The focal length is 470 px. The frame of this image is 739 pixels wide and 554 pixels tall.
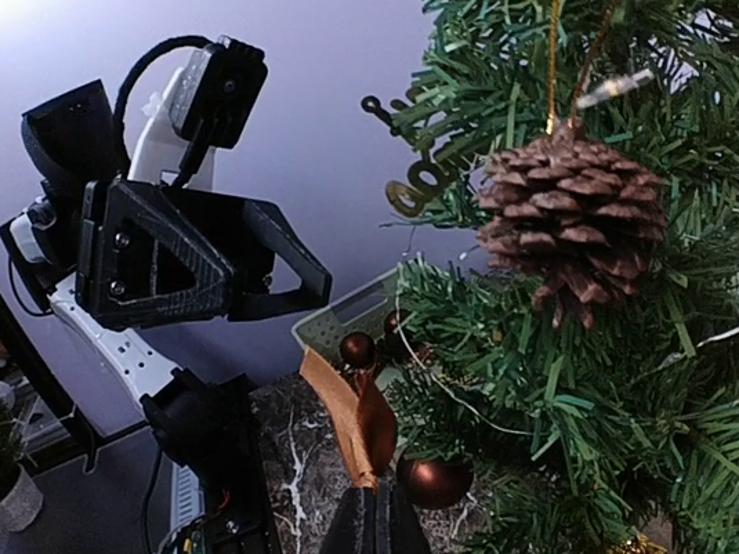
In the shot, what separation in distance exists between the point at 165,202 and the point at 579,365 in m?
0.165

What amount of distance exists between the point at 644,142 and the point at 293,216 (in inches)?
23.18

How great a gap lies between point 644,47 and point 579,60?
1.9cm

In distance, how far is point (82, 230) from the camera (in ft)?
0.638

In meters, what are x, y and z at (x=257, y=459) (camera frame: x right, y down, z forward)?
(-0.137, 0.224, 0.542)

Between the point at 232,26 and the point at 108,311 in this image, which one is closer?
the point at 108,311

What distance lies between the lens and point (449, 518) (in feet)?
1.280

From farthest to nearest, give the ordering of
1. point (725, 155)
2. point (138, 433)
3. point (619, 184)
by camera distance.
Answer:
point (138, 433) → point (725, 155) → point (619, 184)

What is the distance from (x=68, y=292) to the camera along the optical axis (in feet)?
1.561

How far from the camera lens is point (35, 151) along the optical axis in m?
0.235

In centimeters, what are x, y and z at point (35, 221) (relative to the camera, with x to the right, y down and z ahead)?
(-24.2, -3.8, 28.3)

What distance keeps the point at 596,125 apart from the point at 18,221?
55.6 centimetres

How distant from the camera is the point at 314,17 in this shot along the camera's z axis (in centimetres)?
58.1

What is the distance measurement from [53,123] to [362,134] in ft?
1.585

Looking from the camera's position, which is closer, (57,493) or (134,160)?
(134,160)

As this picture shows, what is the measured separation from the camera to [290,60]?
1.945 feet

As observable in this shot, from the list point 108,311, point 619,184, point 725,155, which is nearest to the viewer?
point 619,184

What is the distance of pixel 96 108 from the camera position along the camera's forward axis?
23.9cm

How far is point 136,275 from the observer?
0.191 meters

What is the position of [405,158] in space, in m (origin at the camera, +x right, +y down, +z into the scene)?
(0.054, -0.178, 0.695)

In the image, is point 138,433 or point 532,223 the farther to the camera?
point 138,433

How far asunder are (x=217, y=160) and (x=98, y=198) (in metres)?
0.441

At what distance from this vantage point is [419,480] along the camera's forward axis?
266 mm
